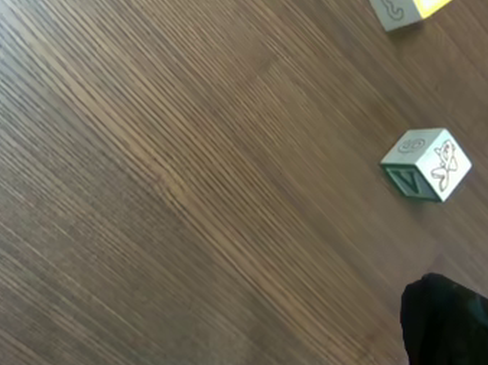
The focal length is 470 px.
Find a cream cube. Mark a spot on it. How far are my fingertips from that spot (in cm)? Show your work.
Where the fingertips would meet: at (184, 300), depth ≈ 9.5 cm
Cream cube: at (425, 163), depth ≈ 25.7 cm
Forward = object depth - fingertip depth = 25.7 - 9.5 = 16.2 cm
Right of the fingertips ≈ 13.1 cm
Down from the fingertips ≈ -1.8 cm
Distance = √(forward² + right² + down²) = √(16.2² + 13.1² + (-1.8)²) = 20.9 cm
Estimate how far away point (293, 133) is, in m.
0.27
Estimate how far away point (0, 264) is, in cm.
21.4
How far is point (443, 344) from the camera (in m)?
0.09
